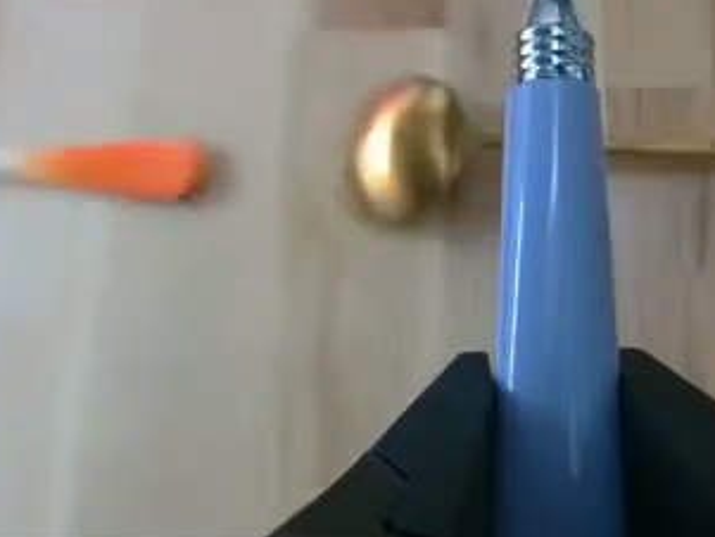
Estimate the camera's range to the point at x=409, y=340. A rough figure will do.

About 0.19 m.

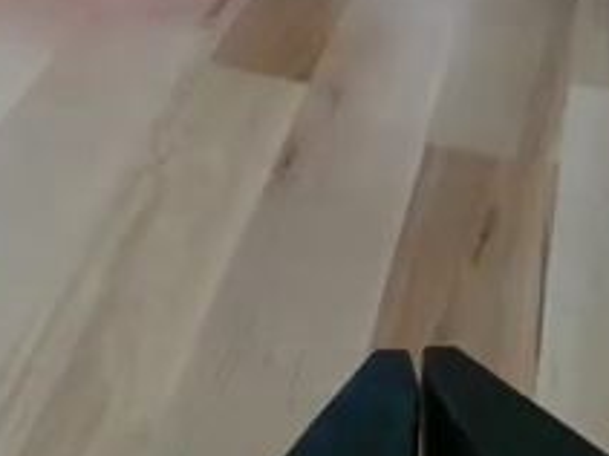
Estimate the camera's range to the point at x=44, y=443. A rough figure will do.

About 0.22 m.

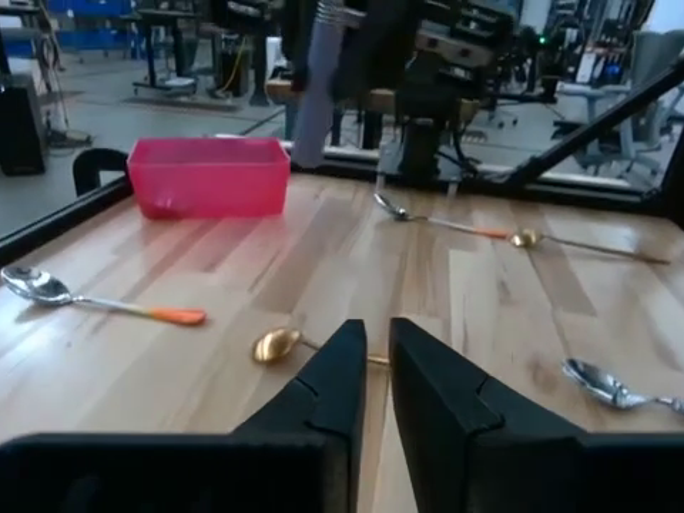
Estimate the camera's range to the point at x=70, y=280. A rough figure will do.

About 0.41 m.

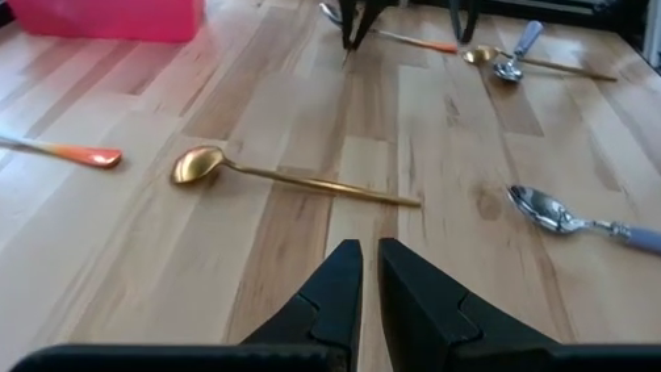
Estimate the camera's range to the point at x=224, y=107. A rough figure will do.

About 0.37 m.

